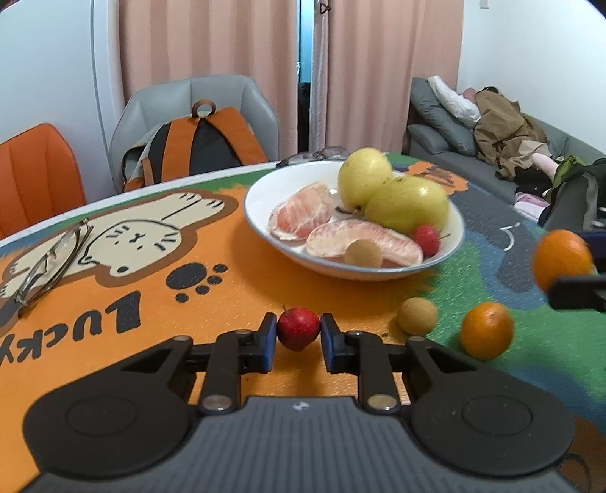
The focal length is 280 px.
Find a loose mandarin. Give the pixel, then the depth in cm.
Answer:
[487, 329], 14.1 cm

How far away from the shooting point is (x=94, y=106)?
2.102 ft

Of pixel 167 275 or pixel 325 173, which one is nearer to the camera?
pixel 167 275

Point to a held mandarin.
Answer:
(563,256)

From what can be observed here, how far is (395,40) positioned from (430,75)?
53.4cm

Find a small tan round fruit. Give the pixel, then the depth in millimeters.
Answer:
[363,253], 191 millimeters

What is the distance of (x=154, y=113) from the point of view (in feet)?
2.069

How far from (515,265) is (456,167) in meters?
1.617

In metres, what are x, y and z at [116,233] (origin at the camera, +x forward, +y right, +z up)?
(0.274, -0.210, 0.023)

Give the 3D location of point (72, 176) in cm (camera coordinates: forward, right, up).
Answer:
(61.9, -68.5, 23.0)

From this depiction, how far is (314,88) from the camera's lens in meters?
1.402

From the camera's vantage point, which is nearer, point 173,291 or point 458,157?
point 173,291

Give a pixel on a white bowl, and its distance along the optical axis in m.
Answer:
(451, 235), 0.219 m

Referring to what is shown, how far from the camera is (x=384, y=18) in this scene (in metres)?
1.245

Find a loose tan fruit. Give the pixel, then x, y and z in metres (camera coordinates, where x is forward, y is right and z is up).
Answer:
(417,316), at (0.165, 0.075, -0.040)

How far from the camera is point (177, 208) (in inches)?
12.53

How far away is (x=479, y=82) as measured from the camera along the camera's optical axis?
69.25 inches

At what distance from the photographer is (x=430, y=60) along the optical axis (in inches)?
63.82

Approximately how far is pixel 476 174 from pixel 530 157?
44.3cm

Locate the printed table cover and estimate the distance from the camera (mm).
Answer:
(114, 296), 198 mm

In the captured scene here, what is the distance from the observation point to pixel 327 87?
1403 millimetres

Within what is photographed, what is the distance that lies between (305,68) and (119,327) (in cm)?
166.9

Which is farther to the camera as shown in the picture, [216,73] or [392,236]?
[216,73]
